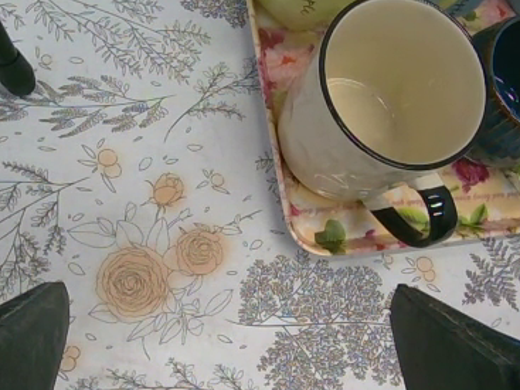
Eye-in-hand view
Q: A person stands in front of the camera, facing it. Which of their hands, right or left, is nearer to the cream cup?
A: Left
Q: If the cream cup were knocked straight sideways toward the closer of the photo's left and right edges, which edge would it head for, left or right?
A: Right
